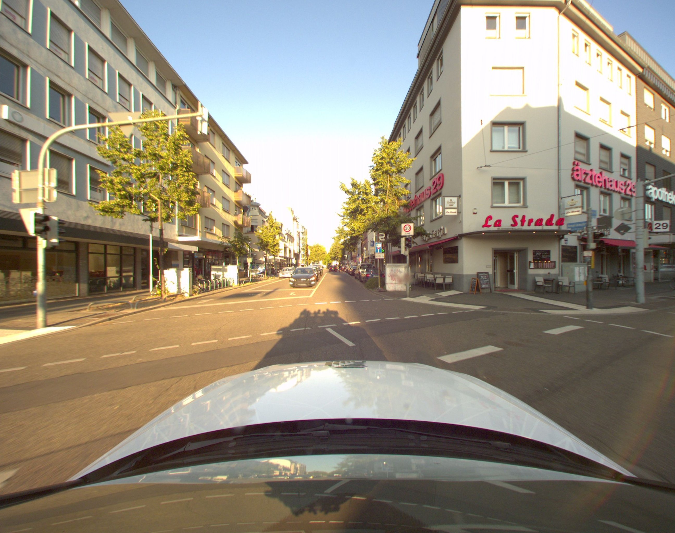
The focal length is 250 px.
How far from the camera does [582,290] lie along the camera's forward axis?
13893mm

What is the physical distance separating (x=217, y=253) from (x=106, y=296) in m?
14.0

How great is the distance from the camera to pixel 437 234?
17.1 metres

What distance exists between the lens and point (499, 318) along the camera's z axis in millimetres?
7083

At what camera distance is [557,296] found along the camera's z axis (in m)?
11.7

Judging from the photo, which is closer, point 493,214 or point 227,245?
point 493,214

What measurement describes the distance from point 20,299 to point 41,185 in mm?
6782

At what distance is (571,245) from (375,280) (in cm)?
1162

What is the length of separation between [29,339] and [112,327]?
1.46 metres

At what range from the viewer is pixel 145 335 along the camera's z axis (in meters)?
5.93

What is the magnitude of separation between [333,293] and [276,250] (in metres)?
22.0

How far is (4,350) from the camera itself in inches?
202

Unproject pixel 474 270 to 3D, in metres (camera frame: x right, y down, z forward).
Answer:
(7.32, 0.28, 14.00)

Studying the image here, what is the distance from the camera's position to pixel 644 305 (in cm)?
938

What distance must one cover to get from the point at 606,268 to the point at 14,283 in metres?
33.4

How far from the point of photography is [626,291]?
13665 millimetres

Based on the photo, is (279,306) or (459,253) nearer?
(279,306)

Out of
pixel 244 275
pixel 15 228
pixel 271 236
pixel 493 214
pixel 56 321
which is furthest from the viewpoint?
pixel 244 275

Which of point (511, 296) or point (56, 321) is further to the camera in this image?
point (511, 296)

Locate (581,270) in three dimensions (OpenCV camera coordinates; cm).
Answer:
(1347, 29, 1421)

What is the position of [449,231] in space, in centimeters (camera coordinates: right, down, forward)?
(665, -203, 1560)

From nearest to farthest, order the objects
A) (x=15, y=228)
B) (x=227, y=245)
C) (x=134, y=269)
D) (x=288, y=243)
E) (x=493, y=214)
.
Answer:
1. (x=15, y=228)
2. (x=493, y=214)
3. (x=134, y=269)
4. (x=227, y=245)
5. (x=288, y=243)

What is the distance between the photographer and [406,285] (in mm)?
15390
